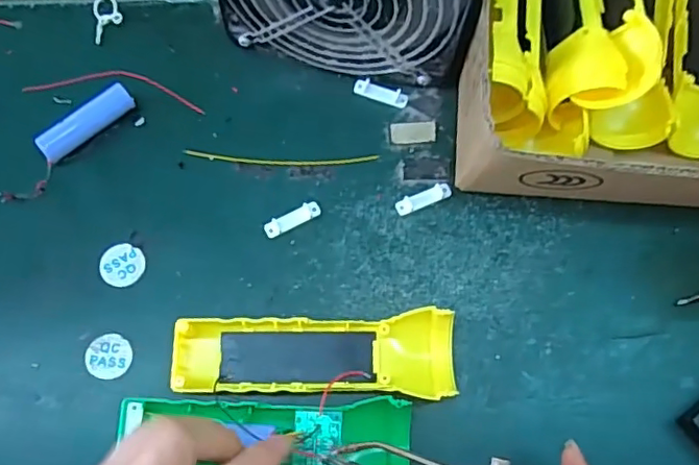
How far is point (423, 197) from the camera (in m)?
0.391
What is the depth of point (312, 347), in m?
0.345
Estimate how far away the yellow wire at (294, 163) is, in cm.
40.0
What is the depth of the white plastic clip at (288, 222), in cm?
38.9
